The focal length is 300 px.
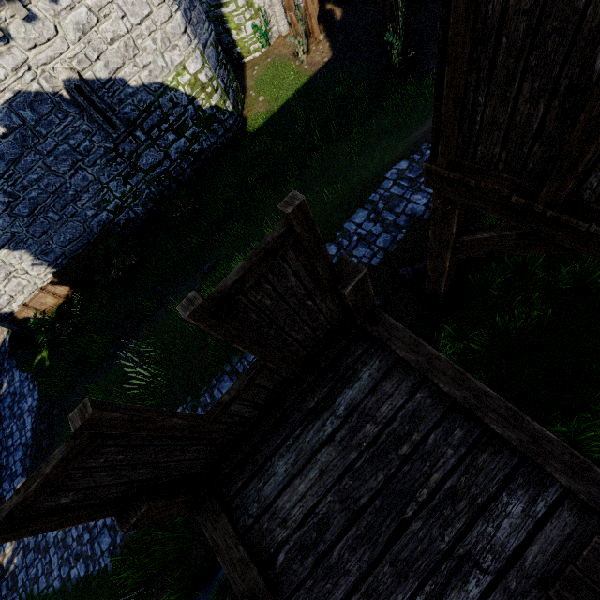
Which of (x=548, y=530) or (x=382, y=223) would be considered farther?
(x=382, y=223)

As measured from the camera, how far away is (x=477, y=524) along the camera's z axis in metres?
2.77

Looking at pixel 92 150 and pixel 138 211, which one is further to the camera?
pixel 138 211

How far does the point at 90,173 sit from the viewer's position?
41.5ft

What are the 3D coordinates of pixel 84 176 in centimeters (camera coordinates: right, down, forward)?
(-901, -516, 1256)

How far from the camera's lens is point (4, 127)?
10305mm

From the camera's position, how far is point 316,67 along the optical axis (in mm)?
15836

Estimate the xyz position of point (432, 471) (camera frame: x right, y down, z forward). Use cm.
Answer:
(135, 174, 304)

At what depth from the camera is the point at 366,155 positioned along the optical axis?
410 inches

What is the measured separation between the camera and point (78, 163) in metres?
12.2

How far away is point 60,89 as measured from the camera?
420 inches

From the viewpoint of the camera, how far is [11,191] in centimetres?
1133

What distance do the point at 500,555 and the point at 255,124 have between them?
17.2 m

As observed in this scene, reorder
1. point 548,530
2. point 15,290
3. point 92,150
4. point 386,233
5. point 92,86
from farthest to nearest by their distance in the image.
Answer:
point 15,290
point 92,150
point 92,86
point 386,233
point 548,530

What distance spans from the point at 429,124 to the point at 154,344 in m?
11.1

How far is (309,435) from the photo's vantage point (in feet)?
11.7

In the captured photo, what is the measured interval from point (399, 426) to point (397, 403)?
0.24 m

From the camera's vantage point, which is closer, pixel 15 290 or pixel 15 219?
pixel 15 219

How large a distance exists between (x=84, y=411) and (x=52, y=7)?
46.6 ft

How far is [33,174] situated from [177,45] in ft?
25.1

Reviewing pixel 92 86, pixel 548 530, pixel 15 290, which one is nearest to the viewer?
pixel 548 530

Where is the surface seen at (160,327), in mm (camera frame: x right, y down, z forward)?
(-5112, 1016, 11016)

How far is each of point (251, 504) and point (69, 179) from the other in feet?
47.5
